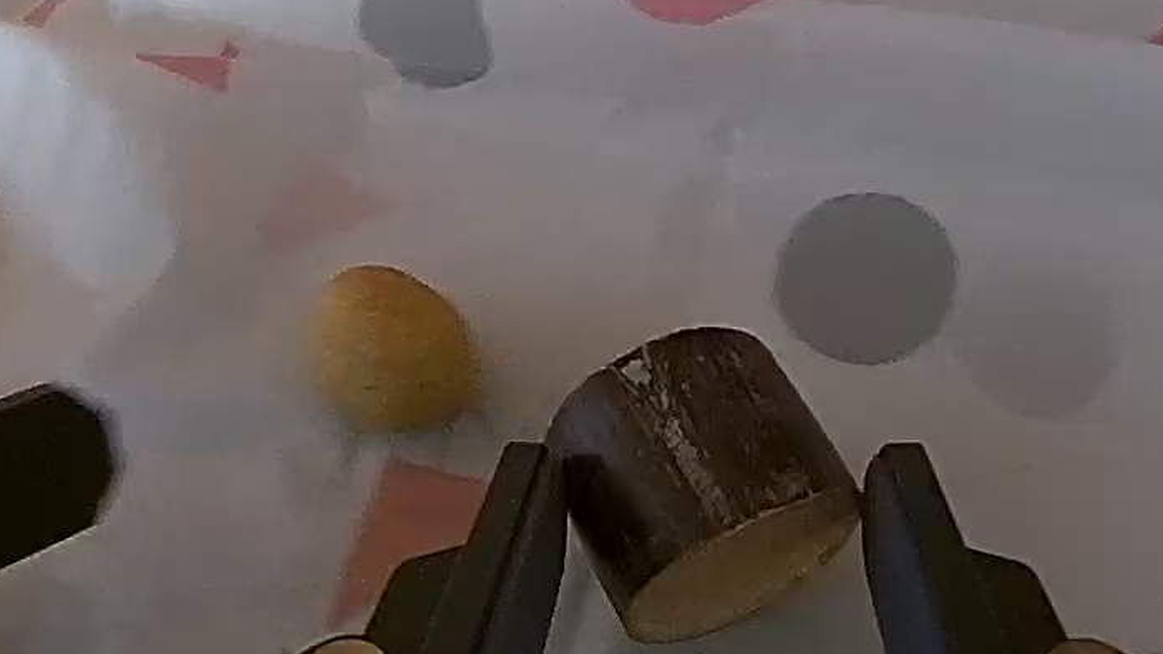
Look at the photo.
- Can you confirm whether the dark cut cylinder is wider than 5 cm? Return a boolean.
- False
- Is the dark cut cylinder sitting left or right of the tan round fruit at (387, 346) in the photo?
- Right.
